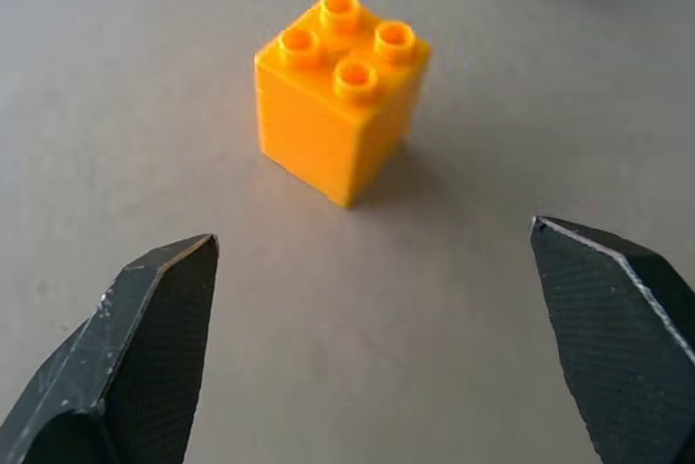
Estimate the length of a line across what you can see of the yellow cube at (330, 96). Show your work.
Real span ≈ 4.9 cm
Opposite edges: (283, 165), (383, 20)
Apparent span = √((383 - 283)² + (165 - 20)²) = 176 px
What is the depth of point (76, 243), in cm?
13.7
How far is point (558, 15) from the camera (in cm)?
18.5
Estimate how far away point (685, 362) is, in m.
0.060
